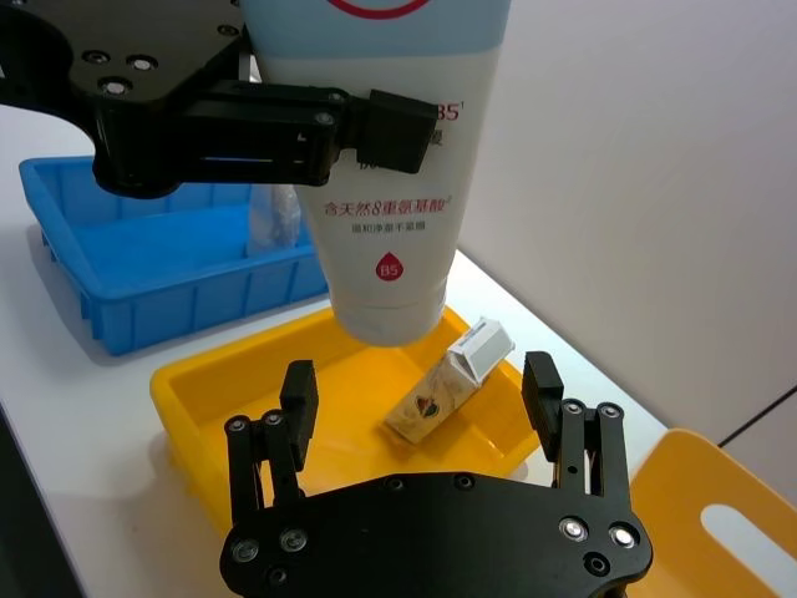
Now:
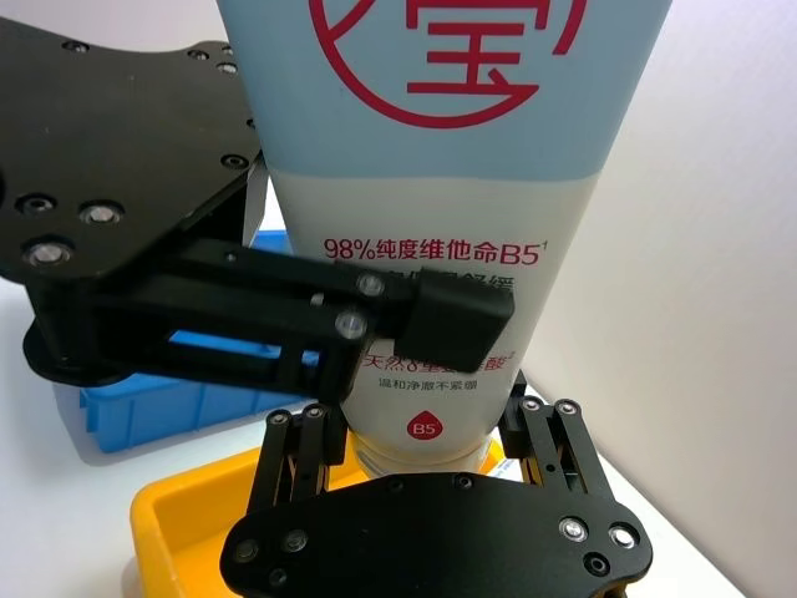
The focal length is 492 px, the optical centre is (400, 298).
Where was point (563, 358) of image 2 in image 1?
[526, 254]
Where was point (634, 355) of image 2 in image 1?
[589, 245]
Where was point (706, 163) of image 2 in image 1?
[652, 54]
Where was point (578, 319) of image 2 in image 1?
[539, 216]
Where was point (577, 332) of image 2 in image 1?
[538, 228]
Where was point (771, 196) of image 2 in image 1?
[709, 82]
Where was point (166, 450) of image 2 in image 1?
[168, 350]
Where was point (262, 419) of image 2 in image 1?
[252, 321]
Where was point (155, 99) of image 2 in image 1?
out of view
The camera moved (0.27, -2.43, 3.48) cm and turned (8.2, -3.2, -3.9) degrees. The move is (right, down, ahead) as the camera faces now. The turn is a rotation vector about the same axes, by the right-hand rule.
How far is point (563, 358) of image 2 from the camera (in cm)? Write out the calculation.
In image 1: (526, 254)
Lens distortion: small
With the camera's turn undone = (526, 254) rotated by (-8.2, 3.2, 3.9) degrees = (556, 334)
Shift in y = 334 - 358 = -24 px
Pixels from centre = 334 - 298 = 36 px
Depth = (focal length · move down - pixels from centre · move ahead) / shift = (492 · (-2.43) - 36 · 3.48) / (-24) = (-1195.56 - 125.28) / (-24) = -1320.84 / (-24) = 55.0 cm
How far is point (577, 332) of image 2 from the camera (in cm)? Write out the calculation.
In image 1: (538, 228)
Lens distortion: small
With the camera's turn undone = (538, 228) rotated by (-8.2, 3.2, 3.9) degrees = (569, 309)
Shift in y = 309 - 332 = -23 px
Pixels from centre = 309 - 298 = 11 px
Depth = (focal length · move down - pixels from centre · move ahead) / shift = (492 · (-2.43) - 11 · 3.48) / (-23) = (-1195.56 - 38.28) / (-23) = -1233.84 / (-23) = 53.6 cm
